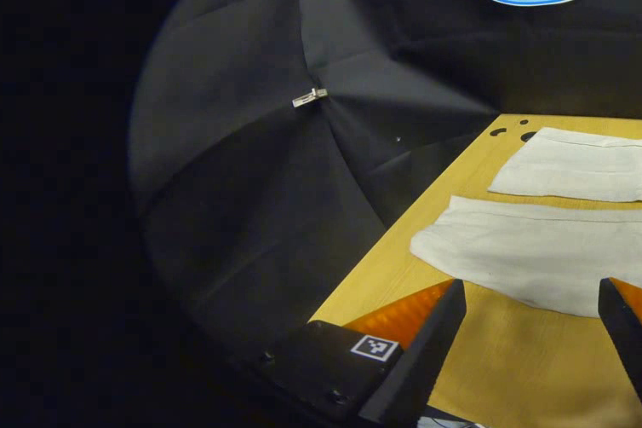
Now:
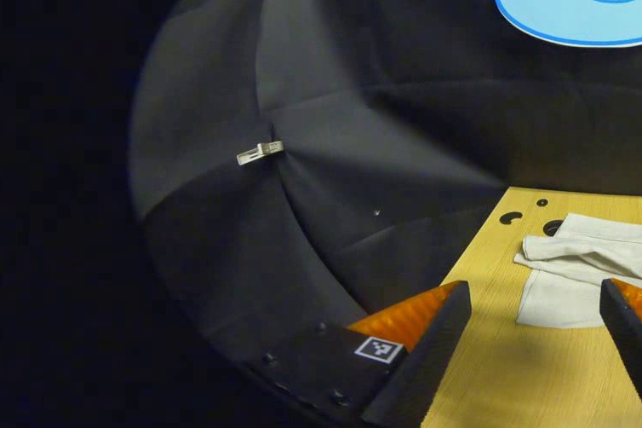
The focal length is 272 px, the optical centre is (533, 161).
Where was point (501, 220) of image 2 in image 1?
[491, 134]
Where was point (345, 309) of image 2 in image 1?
[369, 225]
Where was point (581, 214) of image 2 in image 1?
[552, 127]
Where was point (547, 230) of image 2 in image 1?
[523, 138]
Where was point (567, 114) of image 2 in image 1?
[531, 53]
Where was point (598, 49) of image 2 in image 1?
[543, 6]
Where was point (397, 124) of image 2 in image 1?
[413, 71]
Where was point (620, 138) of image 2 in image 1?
[572, 68]
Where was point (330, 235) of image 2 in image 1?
[362, 158]
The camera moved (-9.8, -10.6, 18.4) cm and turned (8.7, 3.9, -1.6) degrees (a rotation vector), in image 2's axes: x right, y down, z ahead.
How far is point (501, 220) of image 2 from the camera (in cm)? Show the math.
In image 1: (491, 134)
Lens distortion: too large to triangulate
Estimated depth: about 51.8 cm
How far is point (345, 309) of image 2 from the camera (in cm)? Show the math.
In image 1: (369, 225)
Lens distortion: too large to triangulate
Estimated depth: about 44.1 cm
